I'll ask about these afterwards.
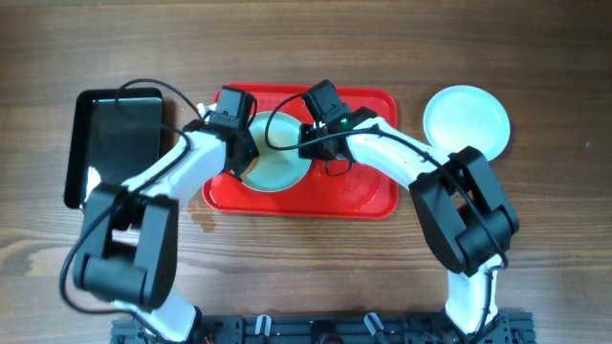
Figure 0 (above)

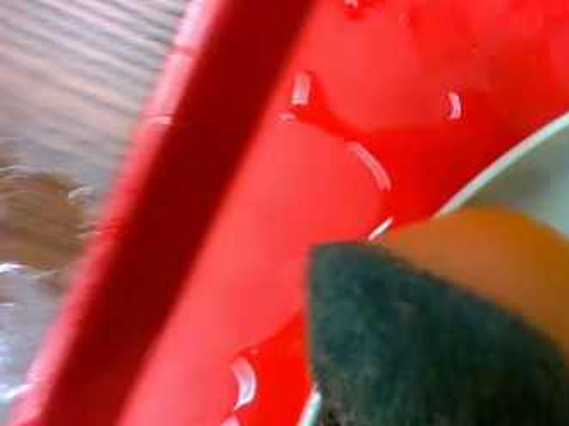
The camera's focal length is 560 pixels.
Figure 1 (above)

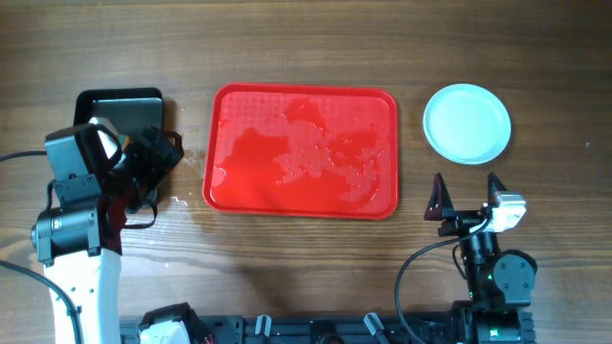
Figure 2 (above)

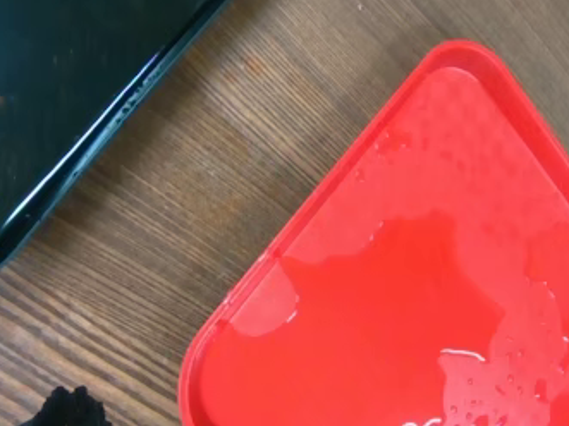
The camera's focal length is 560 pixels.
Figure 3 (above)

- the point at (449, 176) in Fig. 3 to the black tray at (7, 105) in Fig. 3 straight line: 243 mm.
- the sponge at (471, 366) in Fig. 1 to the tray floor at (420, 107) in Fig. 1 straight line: 52 mm.
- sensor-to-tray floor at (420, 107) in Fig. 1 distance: 102 mm.
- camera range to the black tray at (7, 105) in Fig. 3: 262 mm.
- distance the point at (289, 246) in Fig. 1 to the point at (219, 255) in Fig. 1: 13 mm.
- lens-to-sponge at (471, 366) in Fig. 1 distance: 70 mm.
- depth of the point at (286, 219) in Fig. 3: 314 mm.
